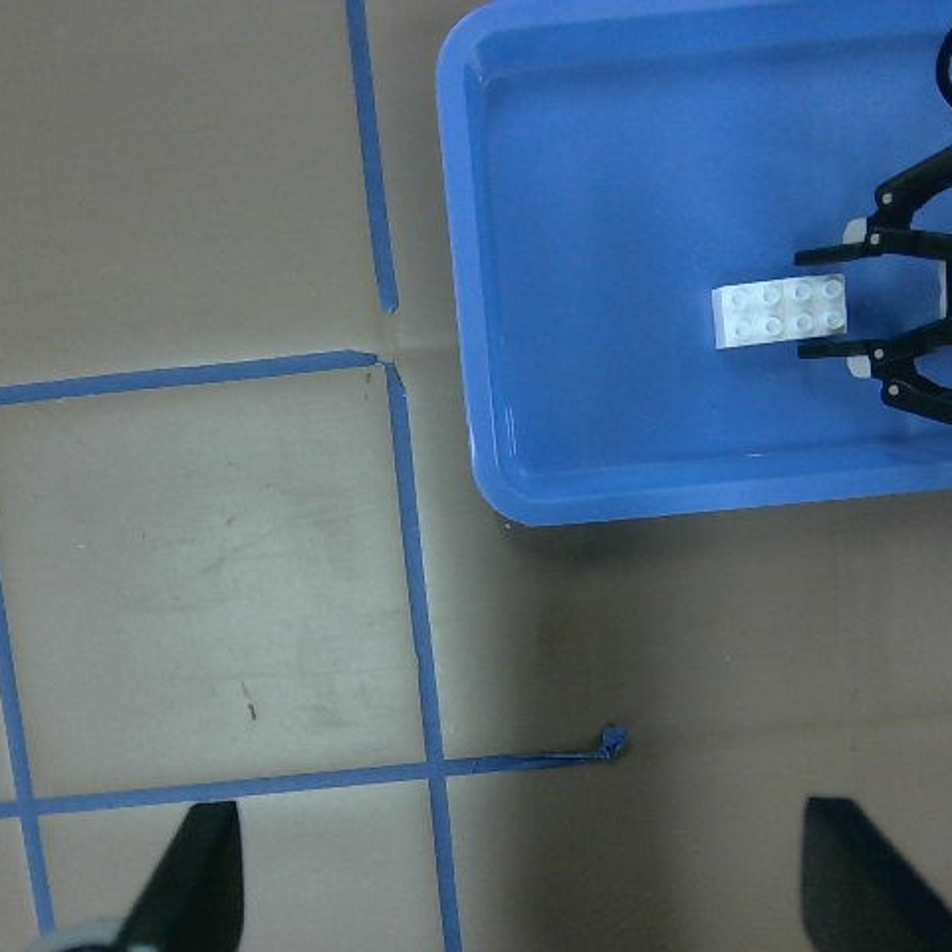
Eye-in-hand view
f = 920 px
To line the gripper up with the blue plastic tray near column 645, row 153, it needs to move 3.4 inches to the right.
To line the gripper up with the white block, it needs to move 6.5 inches to the right.
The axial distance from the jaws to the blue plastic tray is 14.2 inches.
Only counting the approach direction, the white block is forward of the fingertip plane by 13.5 inches.
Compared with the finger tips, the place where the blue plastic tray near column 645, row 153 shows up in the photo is higher.
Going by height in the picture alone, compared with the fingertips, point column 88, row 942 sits lower.
